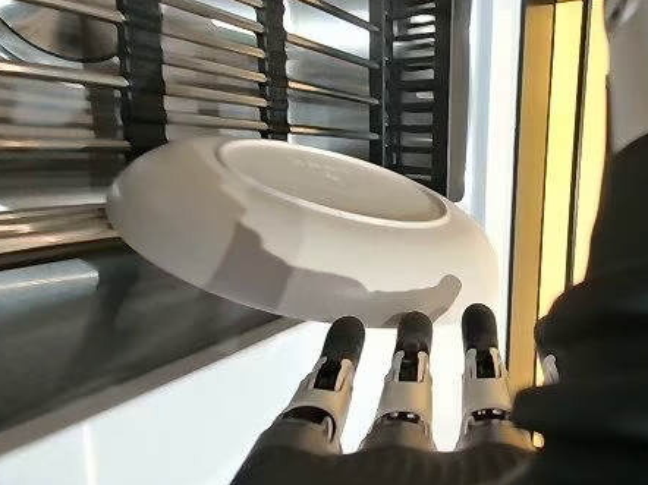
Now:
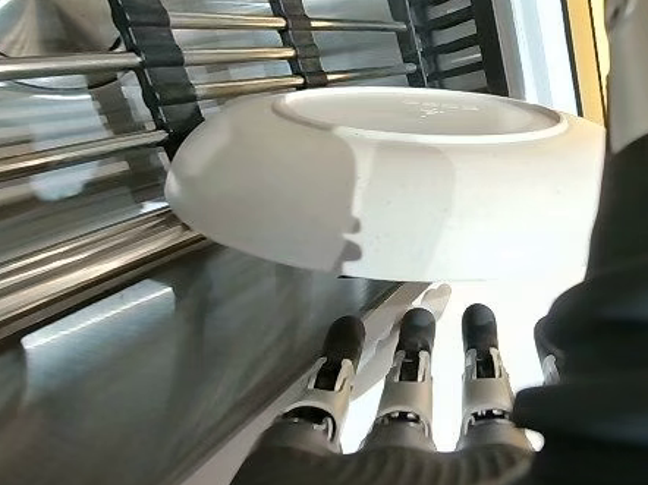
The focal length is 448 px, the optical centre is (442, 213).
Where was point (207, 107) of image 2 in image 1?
[172, 132]
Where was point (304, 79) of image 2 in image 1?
[268, 126]
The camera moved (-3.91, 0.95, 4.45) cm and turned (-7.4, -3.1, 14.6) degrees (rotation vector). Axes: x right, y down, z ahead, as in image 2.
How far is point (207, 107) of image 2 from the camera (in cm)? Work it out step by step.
Match in image 1: (172, 132)
Lens distortion: small
Without the rotation = (172, 132) rotated by (7.4, 3.1, -14.6) degrees = (180, 143)
Shift in y = 143 − 107 = 36 px
Pixels from centre = 143 − 213 = -70 px
Depth = (focal length × move down − pixels from centre × move ahead) / shift = (448 × 0.95 − (-70) × 4.45) / 36 = (425.6 − (-311.5)) / 36 = 737.1 / 36 = 20.5 cm
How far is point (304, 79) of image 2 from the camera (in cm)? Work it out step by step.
Match in image 1: (268, 126)
Lens distortion: small
Without the rotation = (268, 126) rotated by (7.4, 3.1, -14.6) degrees = (267, 112)
Shift in x = 267 − 304 = -37 px
Pixels from centre = 267 − 442 = -175 px
Depth = (focal length × move right − pixels from centre × move ahead) / shift = (448 × (-3.91) − (-175) × 4.45) / (-37) = (-1751.68 − (-778.75)) / (-37) = -972.93 / (-37) = 26.3 cm
